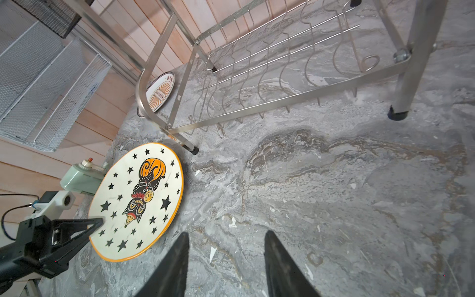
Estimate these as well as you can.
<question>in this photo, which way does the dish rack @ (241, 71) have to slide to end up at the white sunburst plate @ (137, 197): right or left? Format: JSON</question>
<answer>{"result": "left"}</answer>
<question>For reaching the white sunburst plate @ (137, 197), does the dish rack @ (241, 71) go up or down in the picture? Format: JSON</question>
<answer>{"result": "down"}</answer>
